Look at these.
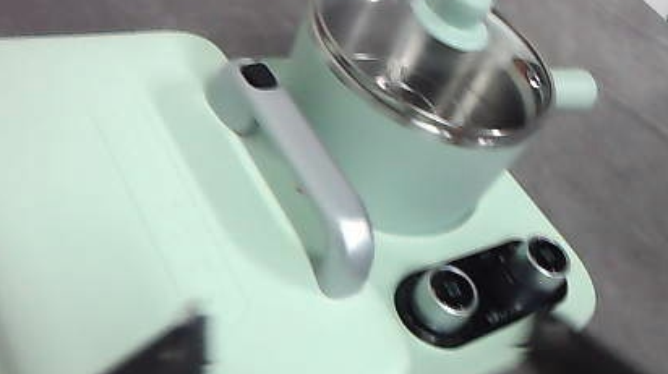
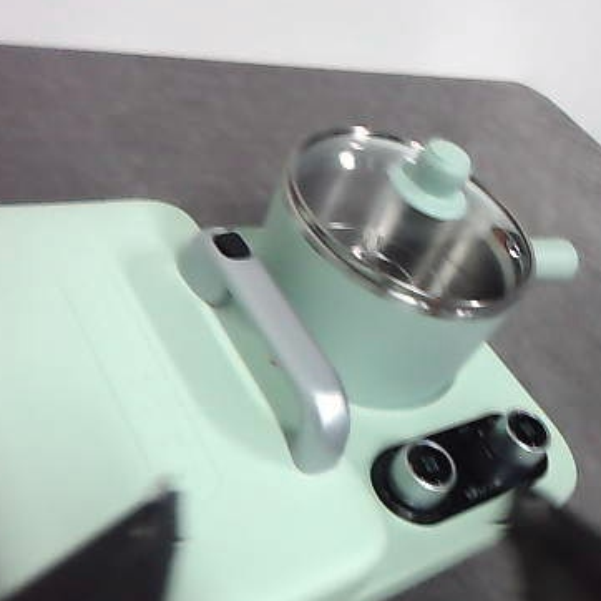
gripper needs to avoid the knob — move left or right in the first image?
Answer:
left
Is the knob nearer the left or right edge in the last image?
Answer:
right
